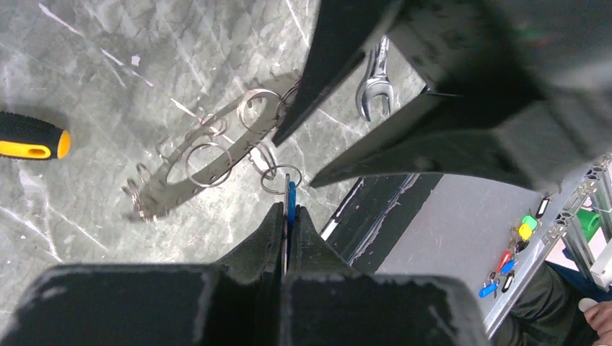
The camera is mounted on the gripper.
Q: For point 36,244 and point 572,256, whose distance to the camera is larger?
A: point 572,256
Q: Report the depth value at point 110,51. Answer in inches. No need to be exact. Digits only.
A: 9
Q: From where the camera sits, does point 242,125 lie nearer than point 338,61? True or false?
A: False
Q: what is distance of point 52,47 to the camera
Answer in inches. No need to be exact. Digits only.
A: 9
